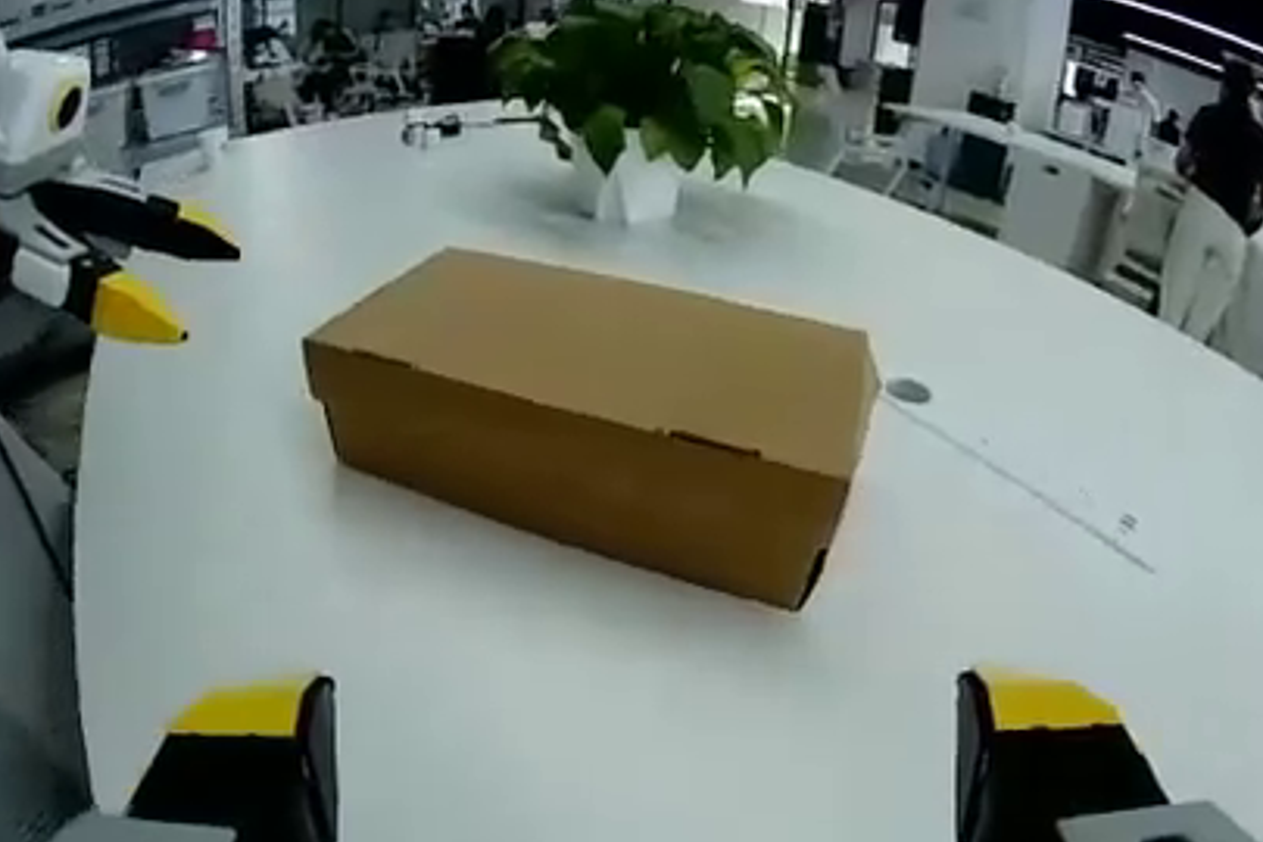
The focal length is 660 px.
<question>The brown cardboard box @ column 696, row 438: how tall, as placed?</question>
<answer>The brown cardboard box @ column 696, row 438 rises 9.3 cm from the table.</answer>
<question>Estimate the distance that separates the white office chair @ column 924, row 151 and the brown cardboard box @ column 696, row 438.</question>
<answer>The vector from the white office chair @ column 924, row 151 to the brown cardboard box @ column 696, row 438 has a length of 489.6 cm.</answer>
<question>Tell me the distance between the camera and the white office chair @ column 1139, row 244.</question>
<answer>From where the picture was taken, the white office chair @ column 1139, row 244 is about 223.6 cm away.</answer>
